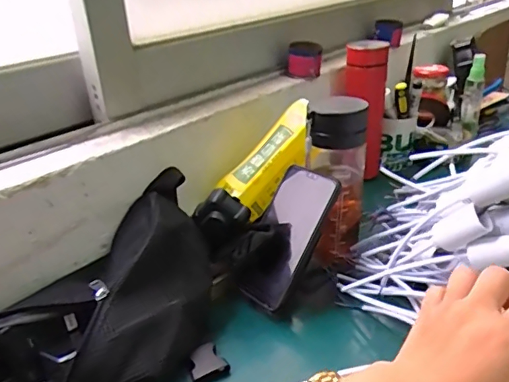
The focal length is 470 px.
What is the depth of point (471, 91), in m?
0.843
